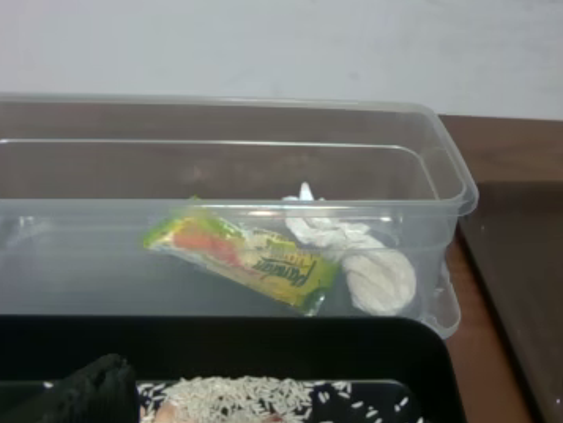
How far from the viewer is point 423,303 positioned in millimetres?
308

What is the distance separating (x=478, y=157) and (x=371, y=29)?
18.3 centimetres

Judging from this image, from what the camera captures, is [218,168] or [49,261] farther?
[218,168]

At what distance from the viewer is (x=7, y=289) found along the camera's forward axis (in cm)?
30.1

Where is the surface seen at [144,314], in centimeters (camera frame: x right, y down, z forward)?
(-7.7, 5.9, 30.6)

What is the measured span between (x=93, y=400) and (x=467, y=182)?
0.22 metres

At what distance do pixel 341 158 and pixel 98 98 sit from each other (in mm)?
173

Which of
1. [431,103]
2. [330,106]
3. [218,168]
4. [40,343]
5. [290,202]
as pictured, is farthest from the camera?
[431,103]

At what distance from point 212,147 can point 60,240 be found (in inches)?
5.28

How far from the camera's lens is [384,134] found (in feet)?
1.20

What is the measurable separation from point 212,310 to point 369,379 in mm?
97

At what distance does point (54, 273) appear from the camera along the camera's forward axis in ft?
0.95

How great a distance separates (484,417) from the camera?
0.26m

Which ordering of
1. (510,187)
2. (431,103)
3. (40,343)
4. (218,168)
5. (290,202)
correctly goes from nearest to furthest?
1. (290,202)
2. (40,343)
3. (218,168)
4. (510,187)
5. (431,103)

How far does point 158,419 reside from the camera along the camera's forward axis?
26.7 cm

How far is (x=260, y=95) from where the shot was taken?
60.5 centimetres

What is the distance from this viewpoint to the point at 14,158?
38.1 centimetres

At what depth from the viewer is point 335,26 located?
0.55 meters

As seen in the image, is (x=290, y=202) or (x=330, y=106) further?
(x=330, y=106)

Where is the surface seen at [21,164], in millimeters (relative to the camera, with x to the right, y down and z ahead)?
(-181, -33, 384)

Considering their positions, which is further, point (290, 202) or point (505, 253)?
point (505, 253)

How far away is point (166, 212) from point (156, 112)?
12.9 centimetres

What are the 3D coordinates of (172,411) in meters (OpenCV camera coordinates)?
(-0.054, 0.101, 0.271)
